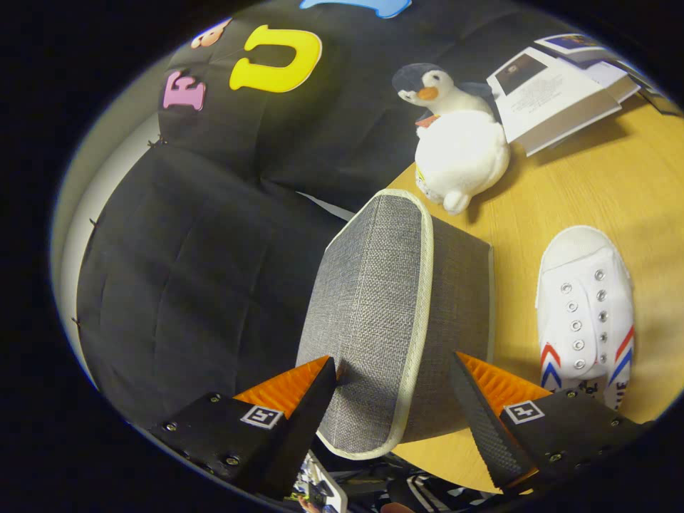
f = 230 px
<question>Could you estimate how far the plush penguin near (x=457, y=142) is from the camera? In centimeters, please. Number only.</question>
<answer>25.3</answer>
<question>So how far away from us is the spot at pixel (x=309, y=396) in this picture? In centimeters, please. Number only.</question>
<answer>9.6</answer>
<question>What's the camera's distance to the spot at pixel (x=452, y=330)? In centimeters, please. Number only.</question>
<answer>17.1</answer>
<question>130 centimeters — is the spot at pixel (x=373, y=174) closer than that to the camera? Answer yes or no.</question>
<answer>yes</answer>
<question>What's the camera's distance to the spot at pixel (x=298, y=274)? In centimeters, please. Number only.</question>
<answer>104.8</answer>
<question>Tell me the distance between the camera and the spot at pixel (x=531, y=143). In centimeters, please. Number only.</question>
<answer>17.6</answer>
